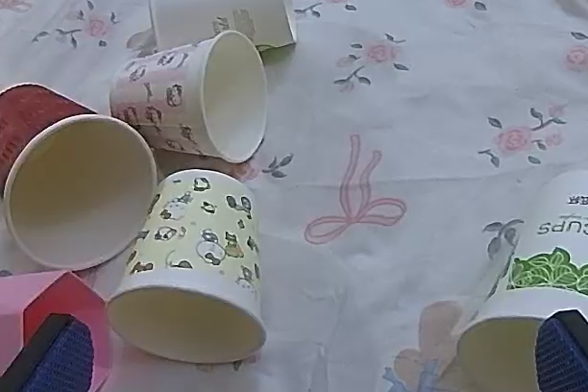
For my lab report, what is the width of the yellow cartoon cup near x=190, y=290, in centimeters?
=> It measures about 6 cm.
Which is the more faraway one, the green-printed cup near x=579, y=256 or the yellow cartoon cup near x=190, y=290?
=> The yellow cartoon cup is the farther one.
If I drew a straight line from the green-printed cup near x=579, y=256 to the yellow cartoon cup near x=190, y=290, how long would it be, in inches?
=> Looks like 6 in.
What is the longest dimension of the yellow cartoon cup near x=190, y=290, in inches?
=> Looks like 3 in.
